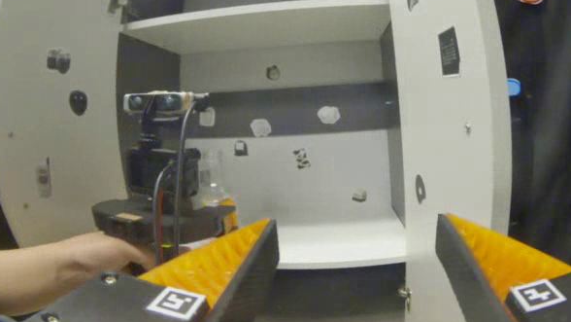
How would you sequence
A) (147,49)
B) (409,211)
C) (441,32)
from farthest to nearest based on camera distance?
1. (147,49)
2. (409,211)
3. (441,32)

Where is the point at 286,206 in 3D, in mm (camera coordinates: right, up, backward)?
(1, -124, -737)

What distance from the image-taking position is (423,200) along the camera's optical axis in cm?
33.8

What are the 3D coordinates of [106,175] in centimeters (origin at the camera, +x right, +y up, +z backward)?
(-29.6, -4.4, -45.4)

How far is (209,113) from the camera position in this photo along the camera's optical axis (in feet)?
2.339

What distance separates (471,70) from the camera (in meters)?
0.176

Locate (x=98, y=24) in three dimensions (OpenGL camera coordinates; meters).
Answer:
(-0.316, 0.214, -0.391)

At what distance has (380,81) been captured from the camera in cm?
64.2

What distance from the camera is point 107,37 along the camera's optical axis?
419 mm

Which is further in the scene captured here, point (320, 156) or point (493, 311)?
point (320, 156)

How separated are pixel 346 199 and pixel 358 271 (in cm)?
30.2

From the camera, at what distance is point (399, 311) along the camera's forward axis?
645 millimetres

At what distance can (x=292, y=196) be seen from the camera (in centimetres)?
72.9

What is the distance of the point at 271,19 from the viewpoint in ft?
1.517

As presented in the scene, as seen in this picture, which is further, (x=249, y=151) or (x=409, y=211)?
(x=249, y=151)

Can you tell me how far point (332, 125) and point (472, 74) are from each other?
0.506 metres

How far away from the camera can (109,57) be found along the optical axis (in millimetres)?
438

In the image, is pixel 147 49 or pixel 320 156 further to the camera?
pixel 320 156

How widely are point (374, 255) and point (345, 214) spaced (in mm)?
230

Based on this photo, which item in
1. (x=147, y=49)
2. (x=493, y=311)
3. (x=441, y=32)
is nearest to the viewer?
(x=493, y=311)

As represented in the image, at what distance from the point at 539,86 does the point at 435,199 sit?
0.761 m

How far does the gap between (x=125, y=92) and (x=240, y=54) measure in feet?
0.958

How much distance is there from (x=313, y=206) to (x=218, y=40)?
18.36 inches
